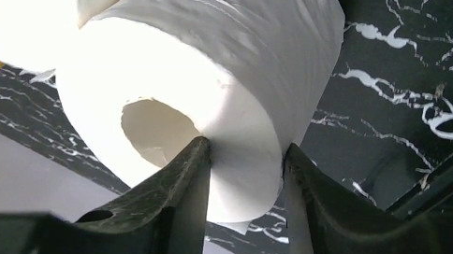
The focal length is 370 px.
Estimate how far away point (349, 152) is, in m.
0.280
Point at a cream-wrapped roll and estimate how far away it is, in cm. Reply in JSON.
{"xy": [219, 50], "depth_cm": 11.3}
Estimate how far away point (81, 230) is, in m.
0.043
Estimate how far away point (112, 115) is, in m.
0.148
